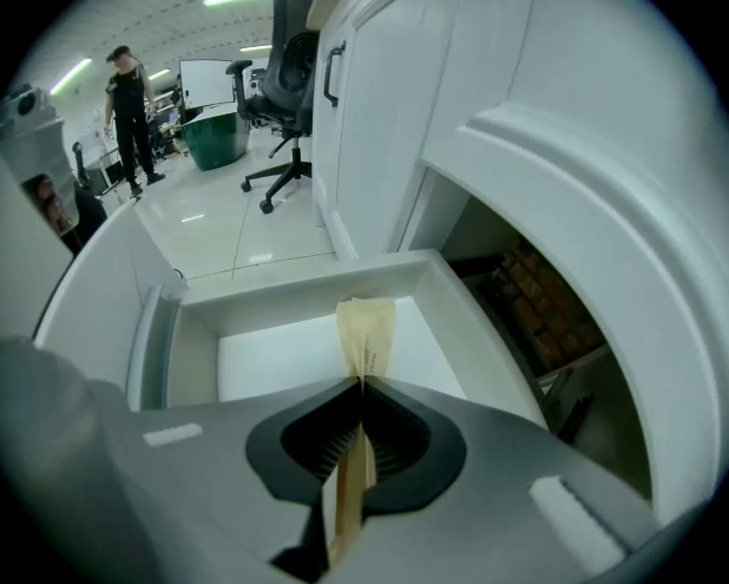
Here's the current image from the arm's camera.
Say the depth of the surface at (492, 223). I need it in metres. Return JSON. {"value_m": 0.19}
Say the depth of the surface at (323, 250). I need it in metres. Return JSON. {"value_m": 0.68}
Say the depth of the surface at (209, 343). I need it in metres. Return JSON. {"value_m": 0.12}
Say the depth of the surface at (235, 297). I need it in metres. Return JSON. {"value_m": 0.11}
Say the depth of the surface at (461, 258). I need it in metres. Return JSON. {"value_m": 0.23}
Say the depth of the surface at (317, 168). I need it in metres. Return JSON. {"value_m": 0.50}
